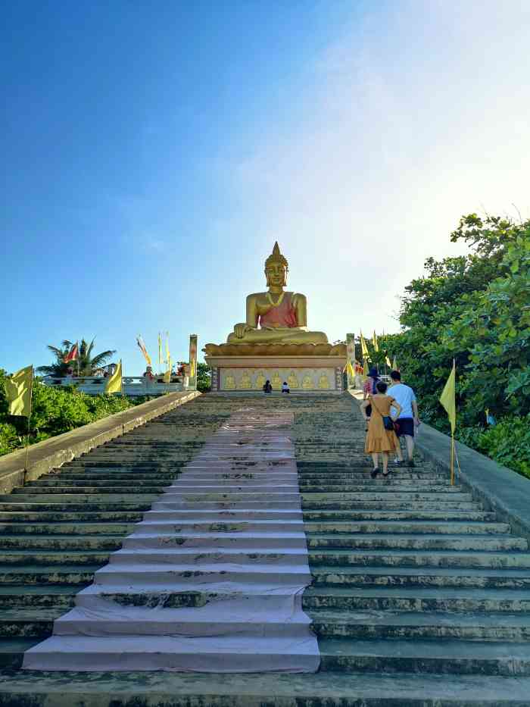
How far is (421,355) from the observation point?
14.5 meters

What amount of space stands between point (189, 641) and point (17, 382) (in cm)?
486

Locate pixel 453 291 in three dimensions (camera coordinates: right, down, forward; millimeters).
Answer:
(5484, -1810, 15695)

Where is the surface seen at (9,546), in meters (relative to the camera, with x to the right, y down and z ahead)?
(-2.49, 1.88, 5.25)

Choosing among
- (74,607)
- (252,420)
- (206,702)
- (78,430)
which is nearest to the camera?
(206,702)

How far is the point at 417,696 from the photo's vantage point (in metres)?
3.16

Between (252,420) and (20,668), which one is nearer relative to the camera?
(20,668)

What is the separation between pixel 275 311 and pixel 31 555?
53.3ft

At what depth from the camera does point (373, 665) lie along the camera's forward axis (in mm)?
3490

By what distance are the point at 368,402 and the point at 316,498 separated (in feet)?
5.21

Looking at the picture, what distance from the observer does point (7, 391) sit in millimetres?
7207

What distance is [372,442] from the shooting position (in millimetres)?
6777

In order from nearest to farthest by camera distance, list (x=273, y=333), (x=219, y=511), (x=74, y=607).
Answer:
(x=74, y=607) < (x=219, y=511) < (x=273, y=333)

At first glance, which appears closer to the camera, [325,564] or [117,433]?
[325,564]

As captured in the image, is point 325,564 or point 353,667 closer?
point 353,667

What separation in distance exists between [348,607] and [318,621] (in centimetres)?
37

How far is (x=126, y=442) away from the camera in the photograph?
9.39 m

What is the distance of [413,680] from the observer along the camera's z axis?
3375 millimetres

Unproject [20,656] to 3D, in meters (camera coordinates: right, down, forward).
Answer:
(-1.62, 2.01, 3.58)

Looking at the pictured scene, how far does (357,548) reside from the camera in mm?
5062

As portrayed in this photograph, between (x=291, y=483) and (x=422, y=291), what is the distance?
445 inches

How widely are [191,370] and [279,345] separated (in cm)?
456

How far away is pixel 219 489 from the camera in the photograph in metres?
6.57
